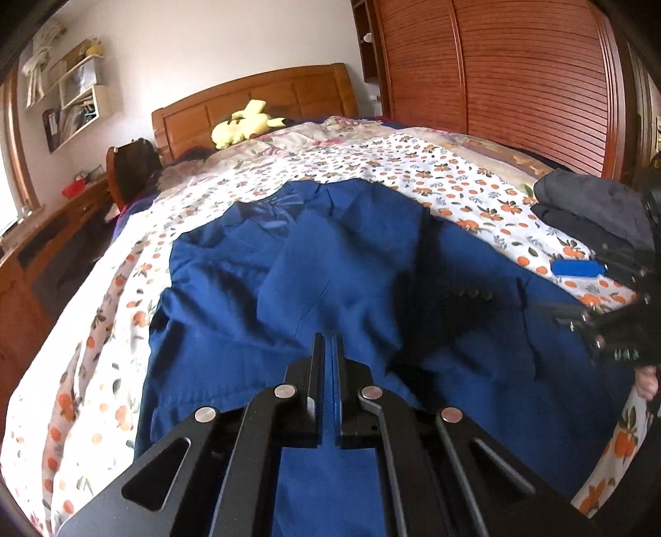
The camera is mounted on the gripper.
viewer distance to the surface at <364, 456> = 14.2 centimetres.
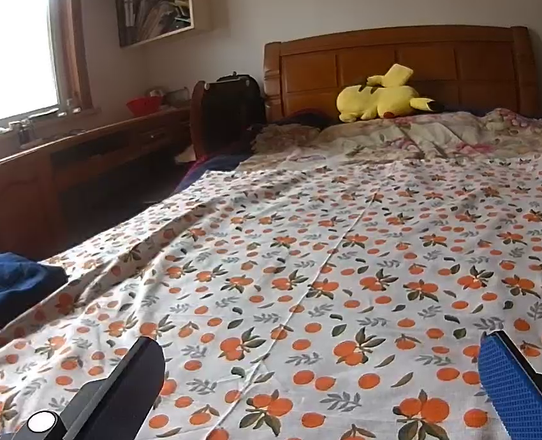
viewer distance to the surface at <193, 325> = 51.0 centimetres.
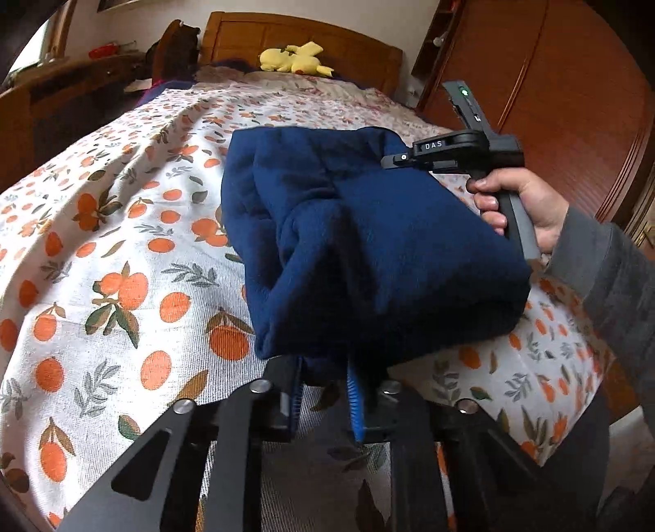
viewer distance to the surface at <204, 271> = 15.1 centimetres.
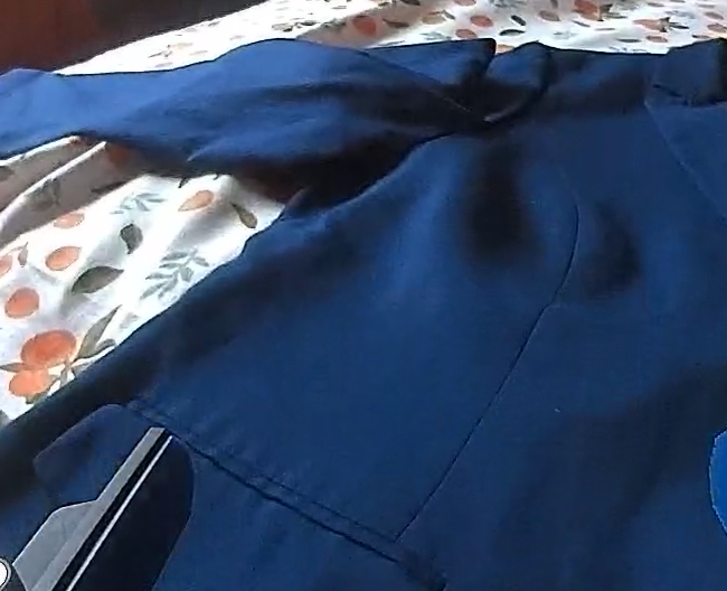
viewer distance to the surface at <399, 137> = 35.7 centimetres.
